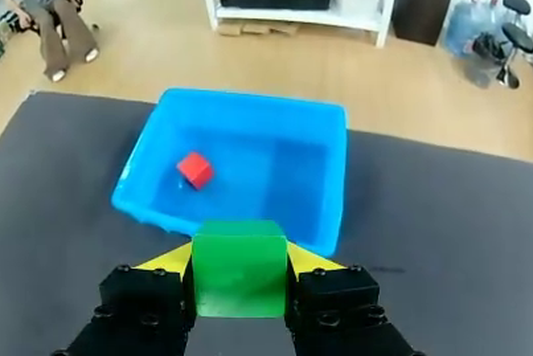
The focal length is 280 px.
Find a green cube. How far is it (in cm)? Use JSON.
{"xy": [240, 257], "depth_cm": 9.1}
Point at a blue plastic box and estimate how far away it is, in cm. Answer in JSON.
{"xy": [274, 151], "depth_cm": 35.9}
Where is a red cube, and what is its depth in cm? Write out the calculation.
Position in the image: (195, 168)
Edge pixels: (185, 158), (208, 181)
Span in pixels = sqrt((208 - 185)**2 + (181 - 158)**2) = 33 px
True span ~ 3.8 cm
Depth = focal length * true span / span in pixels = 280 * 3.8 / 33 = 32.2 cm
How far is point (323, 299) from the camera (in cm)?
6.9
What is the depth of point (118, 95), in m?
1.538
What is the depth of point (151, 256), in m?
0.299
